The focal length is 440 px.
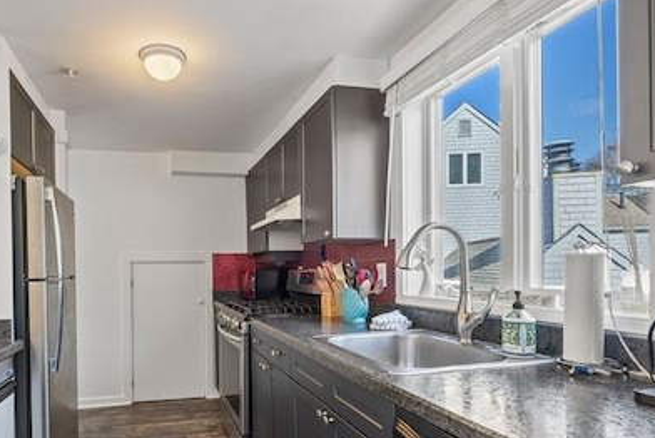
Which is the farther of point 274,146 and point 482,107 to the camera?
point 274,146

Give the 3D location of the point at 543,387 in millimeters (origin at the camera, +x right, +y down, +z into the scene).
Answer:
(527, 429, 1180)

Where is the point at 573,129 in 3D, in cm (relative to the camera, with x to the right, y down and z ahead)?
(81, -28, 174)

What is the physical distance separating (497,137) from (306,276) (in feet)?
6.70

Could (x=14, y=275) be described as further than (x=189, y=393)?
No

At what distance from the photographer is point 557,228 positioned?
1.77m

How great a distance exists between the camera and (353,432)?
53.8 inches

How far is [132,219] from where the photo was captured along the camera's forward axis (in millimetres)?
3894

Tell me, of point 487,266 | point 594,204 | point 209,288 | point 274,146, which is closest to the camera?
point 594,204

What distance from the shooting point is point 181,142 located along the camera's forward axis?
3.84 meters

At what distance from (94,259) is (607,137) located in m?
3.71

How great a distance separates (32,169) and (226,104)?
4.31ft

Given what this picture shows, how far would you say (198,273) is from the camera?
13.5ft

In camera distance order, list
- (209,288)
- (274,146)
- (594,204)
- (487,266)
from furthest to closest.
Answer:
(209,288) > (274,146) > (487,266) > (594,204)

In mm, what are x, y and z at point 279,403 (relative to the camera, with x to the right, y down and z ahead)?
(-241, 920, 2085)

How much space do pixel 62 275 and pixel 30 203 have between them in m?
0.47

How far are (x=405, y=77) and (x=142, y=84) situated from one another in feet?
4.92

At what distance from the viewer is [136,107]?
2961mm

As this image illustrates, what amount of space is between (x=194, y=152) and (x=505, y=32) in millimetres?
2942

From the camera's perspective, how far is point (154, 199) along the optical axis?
401cm

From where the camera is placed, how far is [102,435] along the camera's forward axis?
9.49ft

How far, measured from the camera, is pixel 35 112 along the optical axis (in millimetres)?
2444

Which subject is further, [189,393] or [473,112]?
[189,393]
